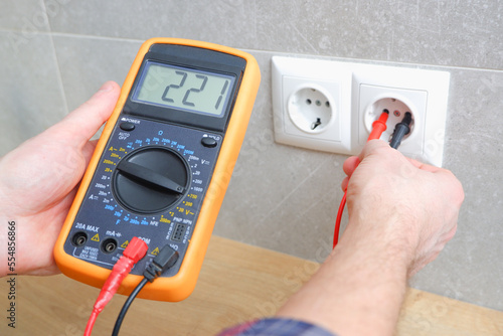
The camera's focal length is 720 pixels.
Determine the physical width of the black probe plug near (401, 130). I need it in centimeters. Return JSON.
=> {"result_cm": 1.2}
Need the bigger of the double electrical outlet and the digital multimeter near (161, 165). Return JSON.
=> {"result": "digital multimeter"}
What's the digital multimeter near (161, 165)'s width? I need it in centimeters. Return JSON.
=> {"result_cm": 10.0}
